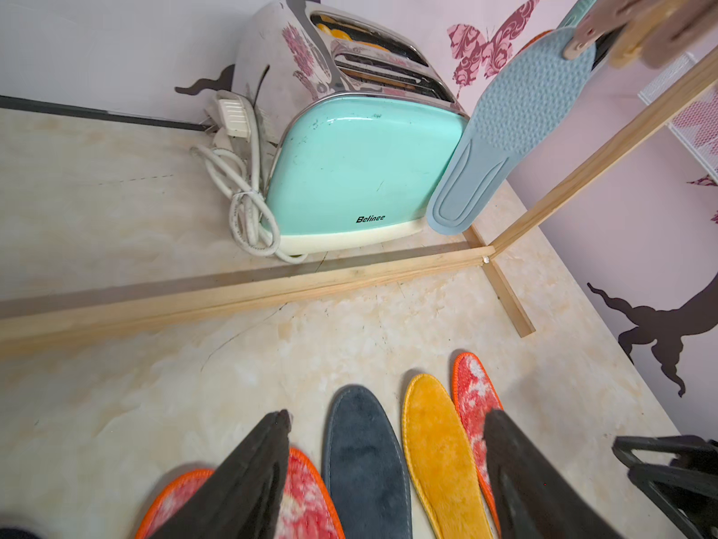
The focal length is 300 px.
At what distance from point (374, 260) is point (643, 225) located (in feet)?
1.987

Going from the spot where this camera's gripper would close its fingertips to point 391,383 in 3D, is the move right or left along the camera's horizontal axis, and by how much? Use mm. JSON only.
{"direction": "right", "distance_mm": 30}

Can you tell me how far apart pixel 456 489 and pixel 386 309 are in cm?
19.2

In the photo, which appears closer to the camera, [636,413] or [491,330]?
[491,330]

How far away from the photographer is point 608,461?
422 millimetres

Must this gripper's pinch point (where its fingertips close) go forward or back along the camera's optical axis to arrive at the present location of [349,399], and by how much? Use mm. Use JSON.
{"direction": "forward", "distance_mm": 211}

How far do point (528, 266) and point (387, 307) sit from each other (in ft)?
1.233

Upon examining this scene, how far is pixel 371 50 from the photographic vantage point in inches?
11.79

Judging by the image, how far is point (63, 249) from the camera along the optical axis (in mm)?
278

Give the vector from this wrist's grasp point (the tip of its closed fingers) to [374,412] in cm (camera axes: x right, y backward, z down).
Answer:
(0.9, -21.4, 8.8)

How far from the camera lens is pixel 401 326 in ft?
1.271

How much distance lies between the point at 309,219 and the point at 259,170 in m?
0.065

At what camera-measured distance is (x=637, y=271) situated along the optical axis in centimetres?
60.8

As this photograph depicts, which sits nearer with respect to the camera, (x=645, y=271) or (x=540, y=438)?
(x=540, y=438)

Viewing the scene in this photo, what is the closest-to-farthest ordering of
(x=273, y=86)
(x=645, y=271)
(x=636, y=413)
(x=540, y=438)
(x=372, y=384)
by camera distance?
(x=273, y=86), (x=372, y=384), (x=540, y=438), (x=636, y=413), (x=645, y=271)

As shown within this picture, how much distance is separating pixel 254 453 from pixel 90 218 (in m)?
0.324

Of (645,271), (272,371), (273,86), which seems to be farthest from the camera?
(645,271)

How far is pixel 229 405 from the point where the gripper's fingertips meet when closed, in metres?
0.220

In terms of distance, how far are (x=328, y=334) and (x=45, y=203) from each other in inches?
11.05

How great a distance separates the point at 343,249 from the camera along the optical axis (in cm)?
40.9

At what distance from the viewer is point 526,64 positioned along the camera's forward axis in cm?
26.0

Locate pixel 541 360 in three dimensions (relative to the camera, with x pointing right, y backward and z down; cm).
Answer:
(29.7, -47.0, 13.7)

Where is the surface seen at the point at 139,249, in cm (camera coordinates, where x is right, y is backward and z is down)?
(-20.8, -30.4, -1.8)

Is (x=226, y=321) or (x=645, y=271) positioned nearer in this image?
(x=226, y=321)

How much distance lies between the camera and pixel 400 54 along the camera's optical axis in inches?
13.28

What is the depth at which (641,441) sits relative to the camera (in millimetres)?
285

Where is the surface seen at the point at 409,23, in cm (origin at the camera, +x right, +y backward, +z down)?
(7.6, -43.4, -34.5)
